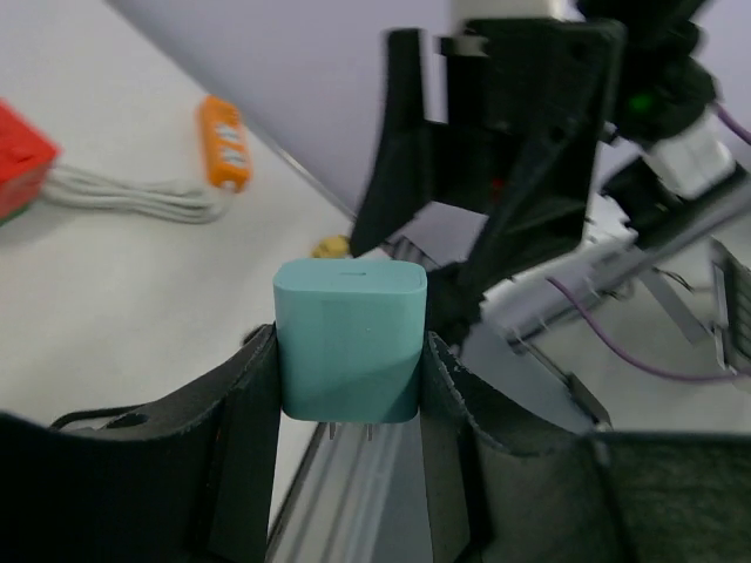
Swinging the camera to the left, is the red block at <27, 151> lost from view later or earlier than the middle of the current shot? later
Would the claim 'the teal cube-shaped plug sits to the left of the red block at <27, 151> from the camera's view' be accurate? no
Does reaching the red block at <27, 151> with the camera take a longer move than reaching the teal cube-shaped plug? yes
